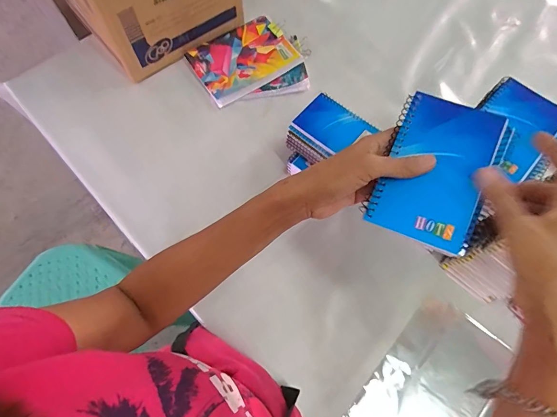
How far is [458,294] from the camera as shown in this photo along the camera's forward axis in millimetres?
560

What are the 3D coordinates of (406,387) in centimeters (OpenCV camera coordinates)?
(19.0, 26.5, 50.7)

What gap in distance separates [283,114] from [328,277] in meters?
0.327

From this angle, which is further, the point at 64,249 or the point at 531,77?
the point at 64,249

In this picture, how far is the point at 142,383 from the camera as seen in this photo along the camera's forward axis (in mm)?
239

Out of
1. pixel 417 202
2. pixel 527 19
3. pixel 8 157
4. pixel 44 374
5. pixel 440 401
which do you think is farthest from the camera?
pixel 8 157

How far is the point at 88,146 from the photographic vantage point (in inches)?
25.59

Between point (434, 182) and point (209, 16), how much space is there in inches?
22.56

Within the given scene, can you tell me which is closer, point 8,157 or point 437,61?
point 437,61

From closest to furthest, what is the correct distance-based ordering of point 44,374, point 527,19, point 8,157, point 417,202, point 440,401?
point 44,374
point 417,202
point 440,401
point 527,19
point 8,157

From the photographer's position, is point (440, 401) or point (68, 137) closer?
point (440, 401)

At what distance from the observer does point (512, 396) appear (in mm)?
236

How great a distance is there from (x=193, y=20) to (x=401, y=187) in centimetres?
55.1

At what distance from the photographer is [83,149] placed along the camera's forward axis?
0.645 meters

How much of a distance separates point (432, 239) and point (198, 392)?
0.733ft

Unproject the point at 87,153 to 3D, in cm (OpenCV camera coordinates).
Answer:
(-35.8, -10.3, 64.5)

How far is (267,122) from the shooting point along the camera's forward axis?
67.1cm

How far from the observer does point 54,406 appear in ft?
0.632

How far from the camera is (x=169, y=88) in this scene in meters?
0.667

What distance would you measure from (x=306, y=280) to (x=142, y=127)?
427 millimetres

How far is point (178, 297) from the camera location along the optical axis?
0.353m

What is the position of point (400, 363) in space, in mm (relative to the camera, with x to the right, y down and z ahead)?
(184, 234, 515)

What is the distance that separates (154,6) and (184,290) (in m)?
0.497
